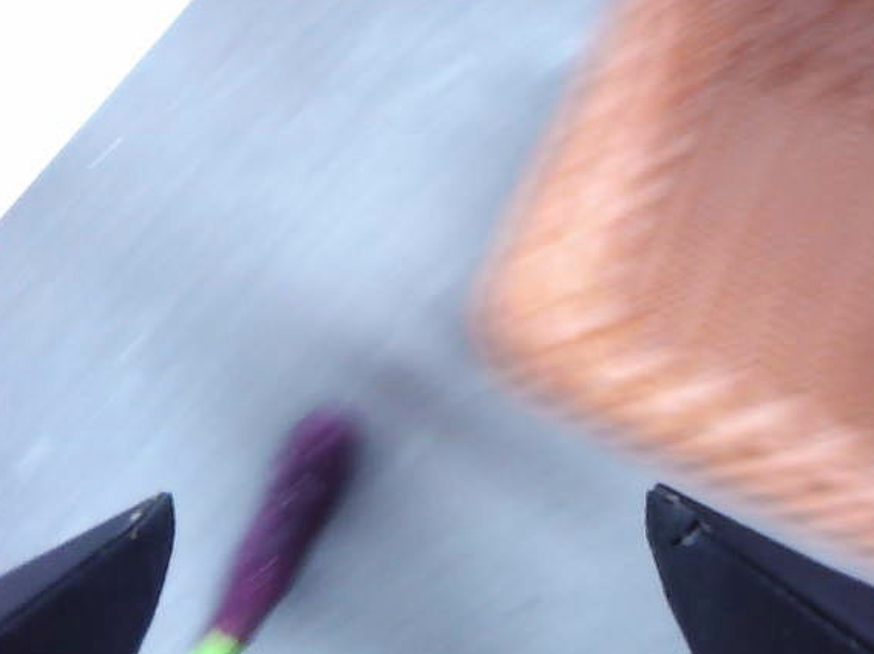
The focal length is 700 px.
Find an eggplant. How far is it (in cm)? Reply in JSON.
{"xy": [283, 539], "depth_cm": 38.9}
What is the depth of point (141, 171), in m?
0.573
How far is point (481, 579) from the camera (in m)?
0.378
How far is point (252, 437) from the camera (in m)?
0.454
